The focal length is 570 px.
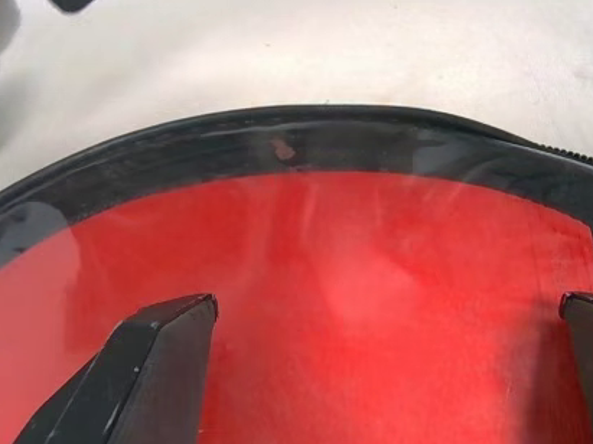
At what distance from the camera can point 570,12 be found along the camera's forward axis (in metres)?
0.19

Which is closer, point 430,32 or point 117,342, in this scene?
point 117,342

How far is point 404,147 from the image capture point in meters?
0.13

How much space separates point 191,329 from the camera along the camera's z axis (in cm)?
9.1

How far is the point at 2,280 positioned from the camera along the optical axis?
5.09 inches

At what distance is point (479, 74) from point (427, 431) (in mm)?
122

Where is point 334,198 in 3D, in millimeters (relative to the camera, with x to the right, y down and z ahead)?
(9, -5, 128)

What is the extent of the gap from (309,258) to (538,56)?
0.11 meters

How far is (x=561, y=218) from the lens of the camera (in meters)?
0.12

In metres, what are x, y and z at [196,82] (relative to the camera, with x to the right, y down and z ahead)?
(-0.032, -0.044, 0.191)

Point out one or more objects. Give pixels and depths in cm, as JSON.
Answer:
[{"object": "red fabric", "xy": [372, 349], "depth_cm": 10.3}]

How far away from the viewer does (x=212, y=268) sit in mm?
124

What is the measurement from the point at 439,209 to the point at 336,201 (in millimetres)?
23

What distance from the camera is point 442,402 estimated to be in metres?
0.10

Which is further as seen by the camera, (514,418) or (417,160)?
(417,160)

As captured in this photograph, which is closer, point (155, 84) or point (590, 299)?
point (590, 299)

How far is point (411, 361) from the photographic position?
0.10 metres

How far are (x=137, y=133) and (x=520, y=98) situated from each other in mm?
107
